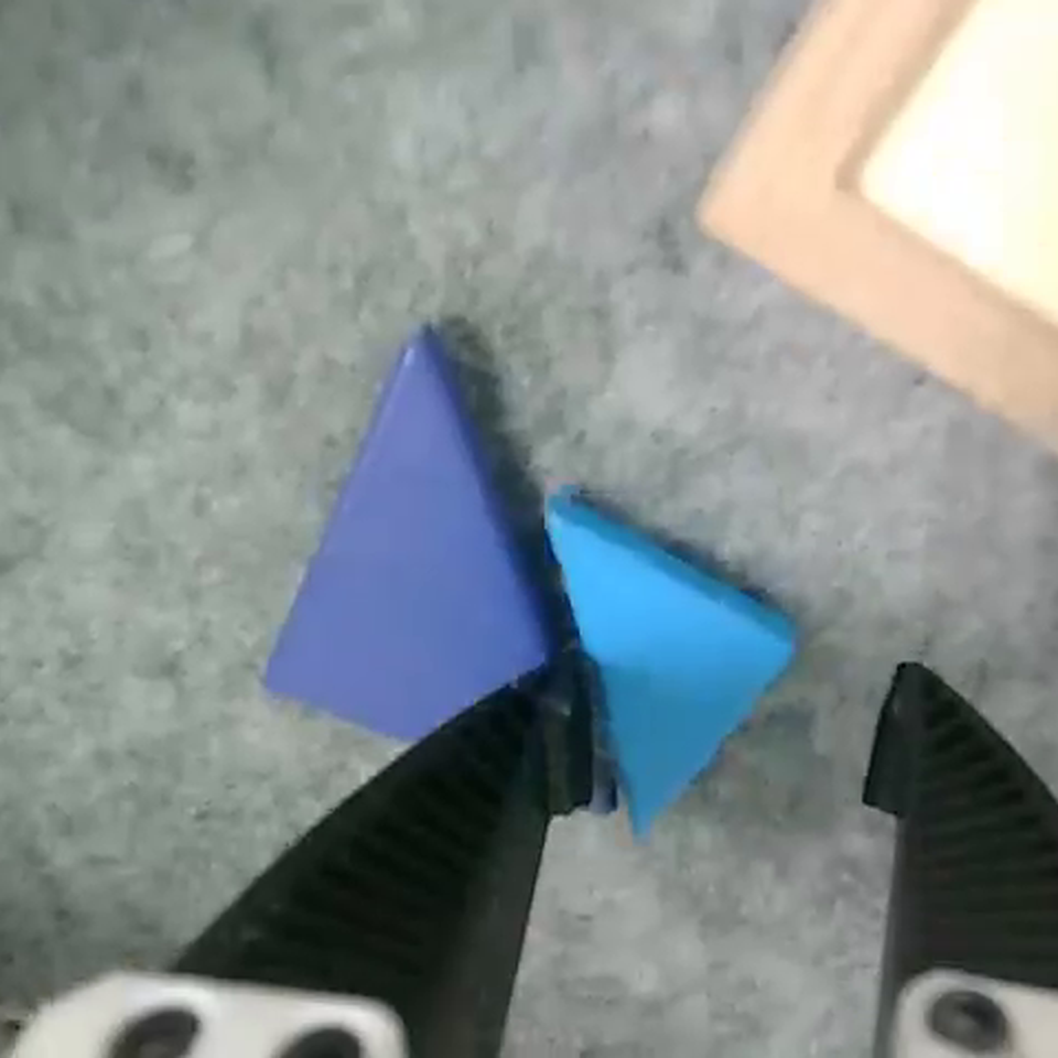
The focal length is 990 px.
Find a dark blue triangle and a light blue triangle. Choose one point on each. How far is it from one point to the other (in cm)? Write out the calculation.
Dark blue triangle: at (406, 565), depth ≈ 11.1 cm
Light blue triangle: at (664, 640), depth ≈ 11.5 cm
Offset in the image plane ≈ 3.0 cm
Depth offset = 11.5 - 11.1 = 0.4 cm
Straight-line distance = sqrt(offset in the image plane^2 + depth offset^2) = sqrt(3.0^2 + 0.4^2) = 3.0 cm
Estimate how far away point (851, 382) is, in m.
0.114
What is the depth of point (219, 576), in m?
0.123
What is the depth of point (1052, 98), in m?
0.100
